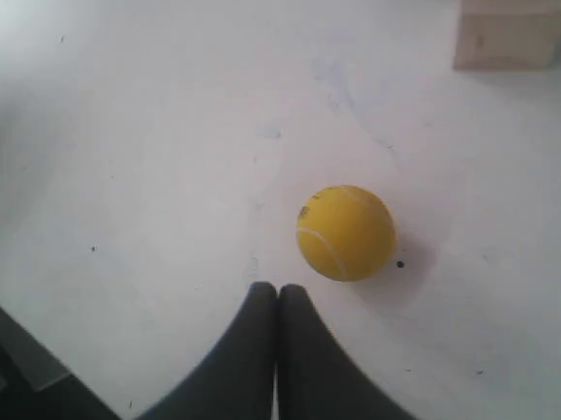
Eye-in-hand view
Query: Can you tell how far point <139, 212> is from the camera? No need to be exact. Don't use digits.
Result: Three hundred seventy-one millimetres
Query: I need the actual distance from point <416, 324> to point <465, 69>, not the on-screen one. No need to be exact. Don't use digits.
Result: One hundred eighty millimetres
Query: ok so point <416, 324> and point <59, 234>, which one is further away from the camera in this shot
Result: Point <59, 234>
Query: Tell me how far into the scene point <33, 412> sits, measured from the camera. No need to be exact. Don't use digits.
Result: Three hundred fifty-one millimetres
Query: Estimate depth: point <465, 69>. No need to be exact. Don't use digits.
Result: Three hundred thirty-six millimetres
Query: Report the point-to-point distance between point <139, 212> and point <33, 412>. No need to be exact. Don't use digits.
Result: One hundred sixty-one millimetres
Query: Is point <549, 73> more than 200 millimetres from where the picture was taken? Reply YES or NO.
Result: YES
